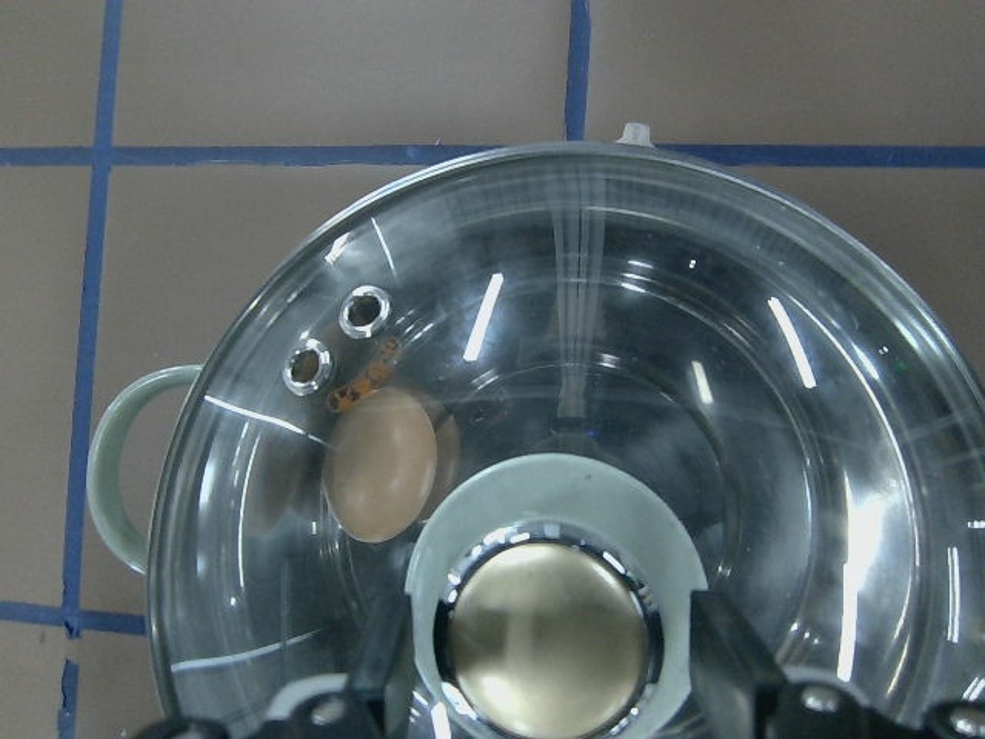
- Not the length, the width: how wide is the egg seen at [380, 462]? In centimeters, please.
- 4.2 cm
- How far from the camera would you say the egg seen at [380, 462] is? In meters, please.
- I'd say 0.265 m.
